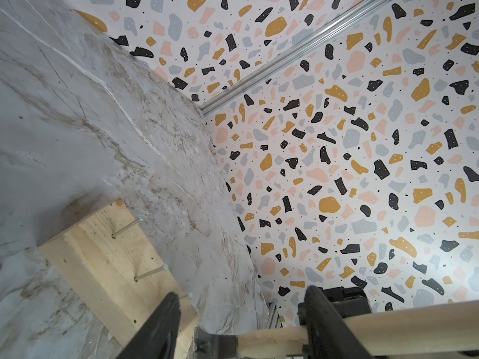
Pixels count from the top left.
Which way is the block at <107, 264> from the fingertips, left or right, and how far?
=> Left: 13.1cm
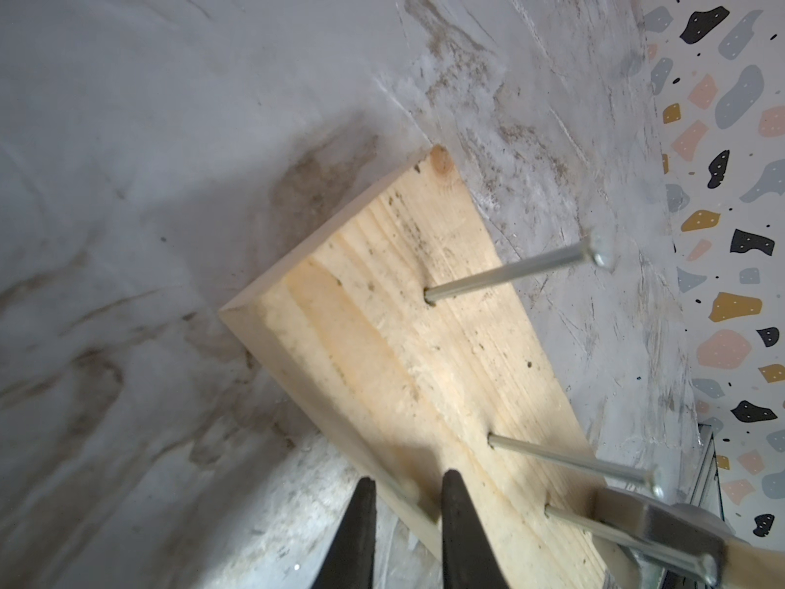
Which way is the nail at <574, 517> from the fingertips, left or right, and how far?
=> Right: 7.0cm
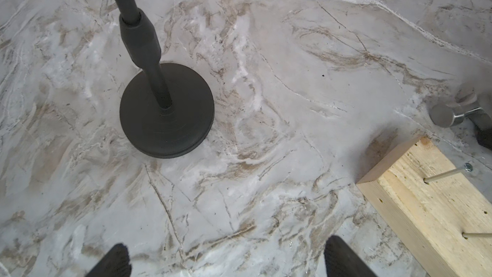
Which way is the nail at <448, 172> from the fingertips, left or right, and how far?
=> Right: 22.9cm
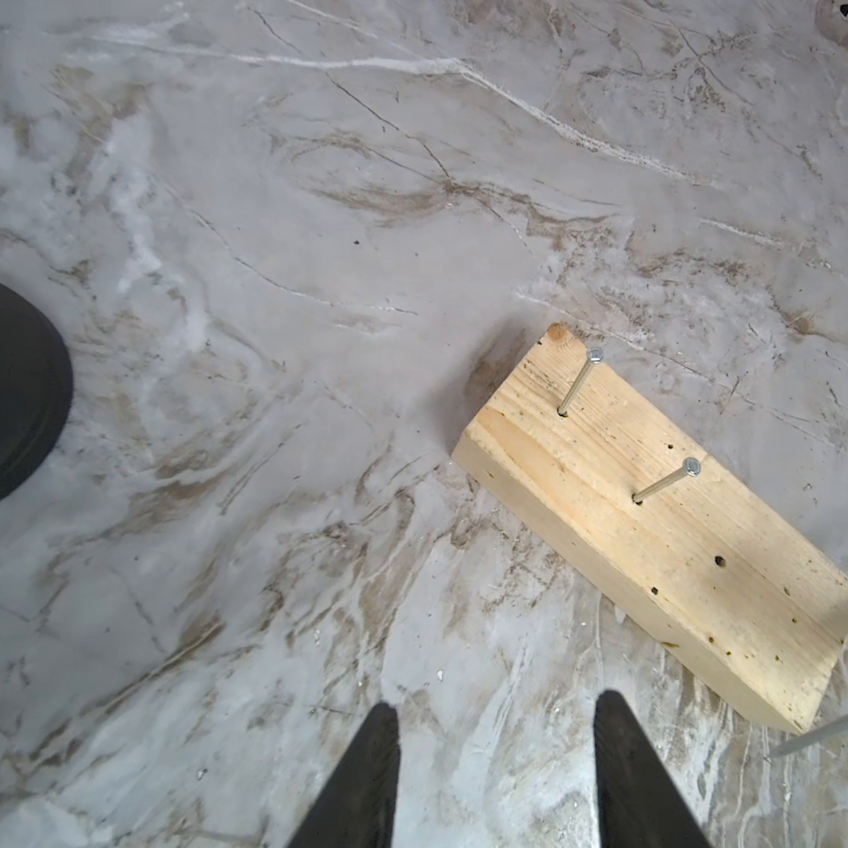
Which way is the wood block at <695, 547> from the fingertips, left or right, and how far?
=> Right: 10.2cm
